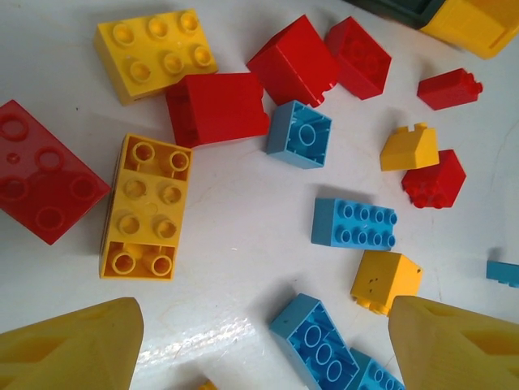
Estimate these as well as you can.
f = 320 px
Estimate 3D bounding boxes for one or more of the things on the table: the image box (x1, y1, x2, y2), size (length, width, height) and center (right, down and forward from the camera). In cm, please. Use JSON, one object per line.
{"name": "blue toy brick", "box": [311, 198, 397, 250], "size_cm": [6.2, 3.1, 2.4], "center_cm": [6.7, 2.2, 22.6]}

